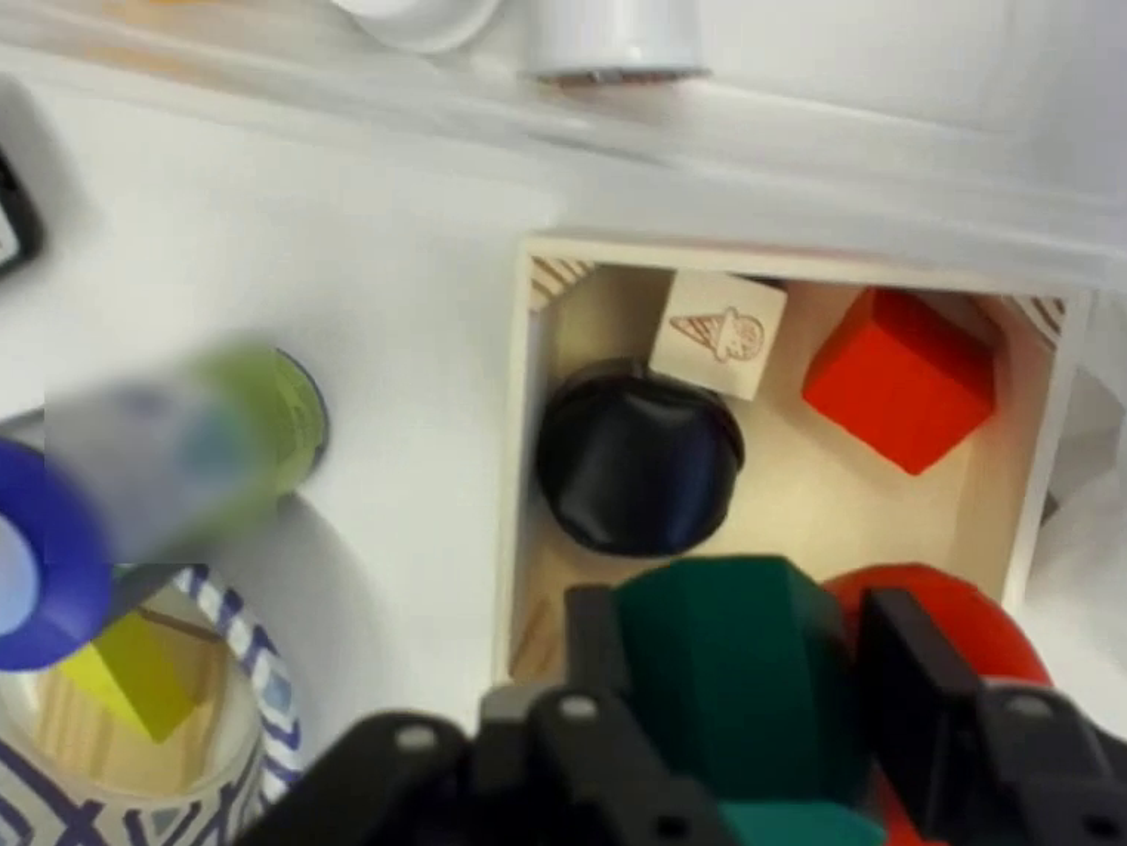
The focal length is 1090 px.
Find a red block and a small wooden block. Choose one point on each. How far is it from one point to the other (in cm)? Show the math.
Red block: at (899, 382), depth ≈ 28.7 cm
Small wooden block: at (722, 320), depth ≈ 28.9 cm
Difference across the image ≈ 4.9 cm
Depth difference = 28.9 - 28.7 = 0.2 cm
Distance = √(difference across the image² + depth difference²) = √(4.9² + 0.2²) = 4.9 cm
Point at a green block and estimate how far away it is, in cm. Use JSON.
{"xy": [728, 618], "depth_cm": 15.8}
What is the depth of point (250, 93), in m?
0.31
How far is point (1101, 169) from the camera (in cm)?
28.7
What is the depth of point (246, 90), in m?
0.31
